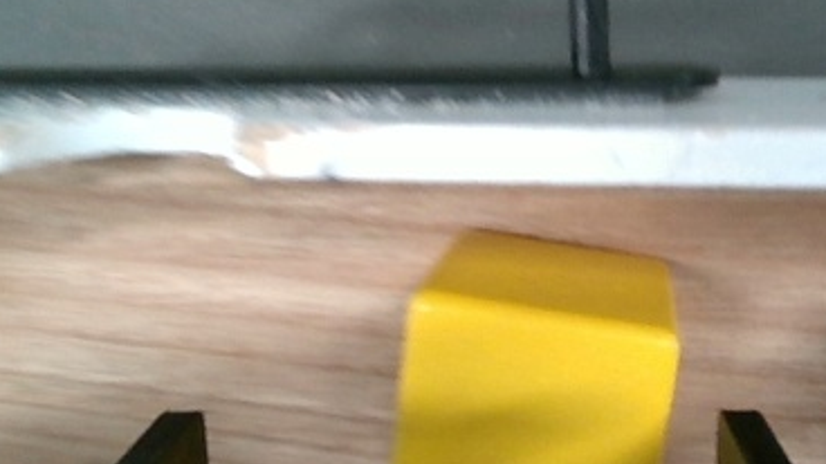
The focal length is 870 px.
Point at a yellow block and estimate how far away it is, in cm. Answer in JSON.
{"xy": [537, 406], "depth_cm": 15.7}
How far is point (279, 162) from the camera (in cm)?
13.4
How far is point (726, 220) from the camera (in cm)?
19.3
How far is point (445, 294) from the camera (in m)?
0.158
